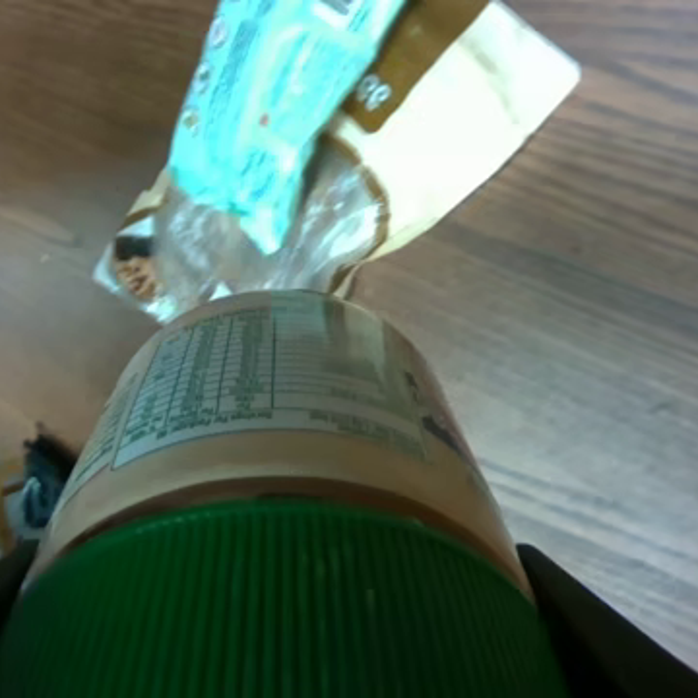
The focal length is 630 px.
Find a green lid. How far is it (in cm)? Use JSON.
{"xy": [266, 598], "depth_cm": 5.3}
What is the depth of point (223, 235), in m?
0.30
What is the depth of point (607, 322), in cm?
24.4
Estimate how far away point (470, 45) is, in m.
0.23
